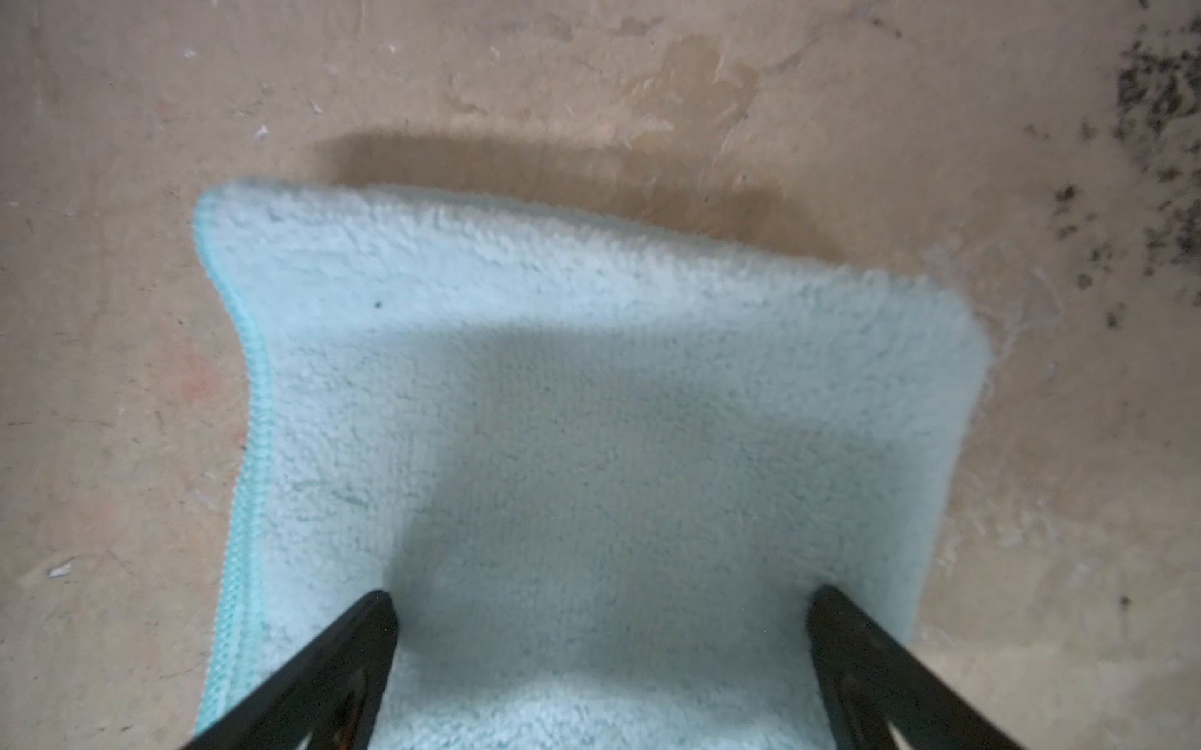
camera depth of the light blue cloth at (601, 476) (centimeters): 10
